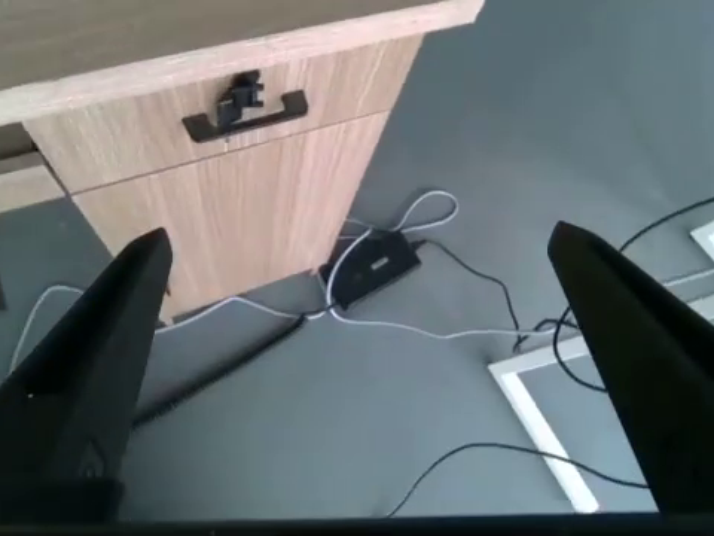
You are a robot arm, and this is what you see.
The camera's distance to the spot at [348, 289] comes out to 1.07 meters.
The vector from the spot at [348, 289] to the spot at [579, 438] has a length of 0.59 meters.
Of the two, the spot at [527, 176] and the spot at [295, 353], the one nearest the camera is the spot at [295, 353].
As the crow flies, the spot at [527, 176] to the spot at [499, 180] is 0.09 meters.
